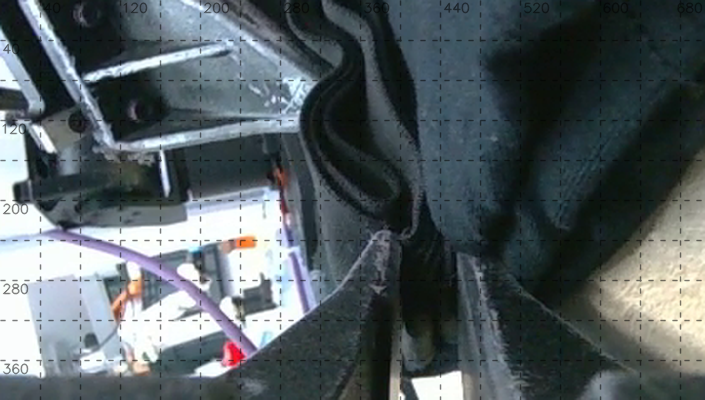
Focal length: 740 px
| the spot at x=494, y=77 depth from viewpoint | 100 mm |
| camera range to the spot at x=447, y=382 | 224 mm |
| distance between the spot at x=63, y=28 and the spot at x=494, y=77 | 144 mm |
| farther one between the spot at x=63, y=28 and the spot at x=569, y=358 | the spot at x=63, y=28 |
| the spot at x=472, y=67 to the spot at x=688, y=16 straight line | 39 mm |
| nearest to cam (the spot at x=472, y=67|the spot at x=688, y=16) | the spot at x=688, y=16 |
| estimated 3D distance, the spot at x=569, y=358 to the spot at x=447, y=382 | 147 mm |
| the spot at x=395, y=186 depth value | 151 mm |
